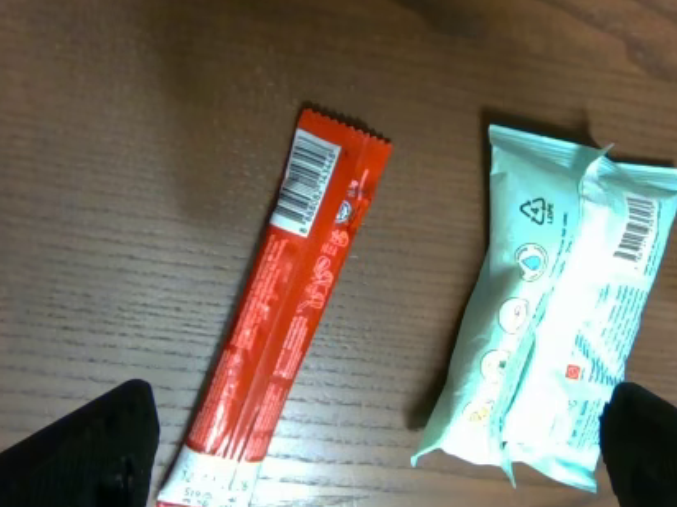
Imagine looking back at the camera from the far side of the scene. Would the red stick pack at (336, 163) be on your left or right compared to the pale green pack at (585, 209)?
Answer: right
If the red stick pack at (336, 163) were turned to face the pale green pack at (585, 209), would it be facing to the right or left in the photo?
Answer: right
